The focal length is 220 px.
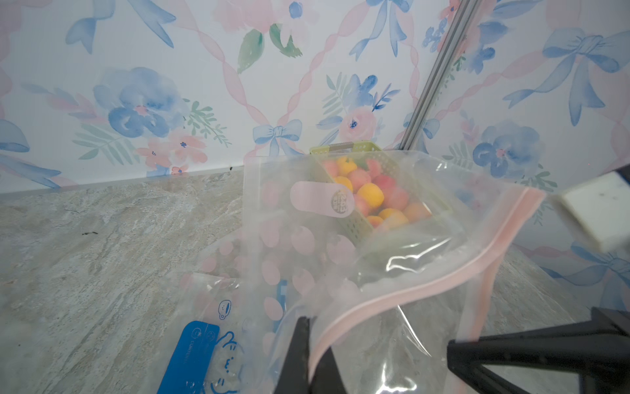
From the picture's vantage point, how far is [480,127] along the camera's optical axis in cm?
62.1

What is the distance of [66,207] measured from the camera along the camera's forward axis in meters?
0.43

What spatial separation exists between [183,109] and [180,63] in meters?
0.09

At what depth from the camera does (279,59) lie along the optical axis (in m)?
0.51

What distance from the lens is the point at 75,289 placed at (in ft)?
1.08

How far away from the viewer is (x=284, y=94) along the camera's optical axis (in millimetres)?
566

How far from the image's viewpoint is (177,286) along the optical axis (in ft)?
1.16

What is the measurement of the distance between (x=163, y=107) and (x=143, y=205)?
198mm

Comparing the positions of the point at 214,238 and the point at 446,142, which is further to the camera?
the point at 446,142

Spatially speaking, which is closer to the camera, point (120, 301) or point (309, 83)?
point (120, 301)

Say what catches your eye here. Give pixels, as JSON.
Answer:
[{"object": "clear zip-top bag", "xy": [402, 273]}]

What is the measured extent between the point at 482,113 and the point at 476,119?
0.061ft

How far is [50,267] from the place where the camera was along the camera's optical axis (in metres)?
0.35

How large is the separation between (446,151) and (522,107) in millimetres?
209

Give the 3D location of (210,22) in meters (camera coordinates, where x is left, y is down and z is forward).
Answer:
(0.192, -0.319, 0.424)

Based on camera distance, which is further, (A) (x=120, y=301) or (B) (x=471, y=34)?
(B) (x=471, y=34)

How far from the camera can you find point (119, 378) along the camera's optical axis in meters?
0.27

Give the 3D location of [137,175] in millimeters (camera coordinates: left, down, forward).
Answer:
(414, -55, 529)
